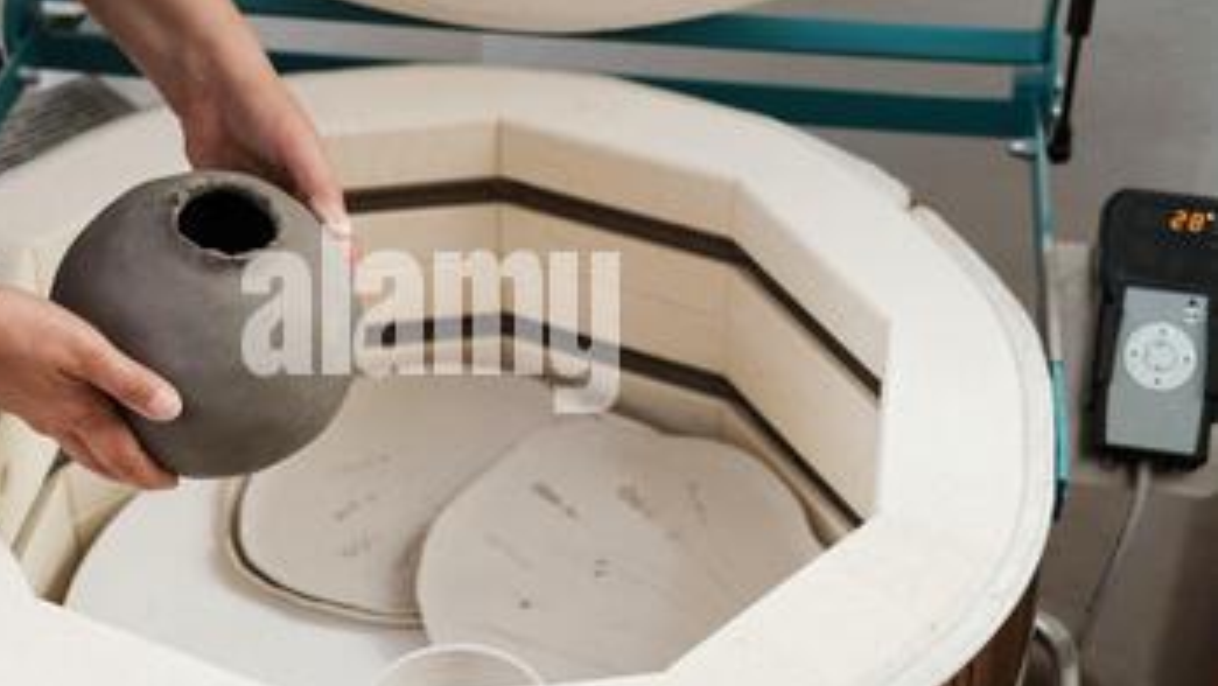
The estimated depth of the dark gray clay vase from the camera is 1.5m.
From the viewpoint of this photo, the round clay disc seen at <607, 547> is 1.8m away.
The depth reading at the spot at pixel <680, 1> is 1.9m.
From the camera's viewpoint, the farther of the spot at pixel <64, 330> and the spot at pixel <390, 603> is the spot at pixel <390, 603>.
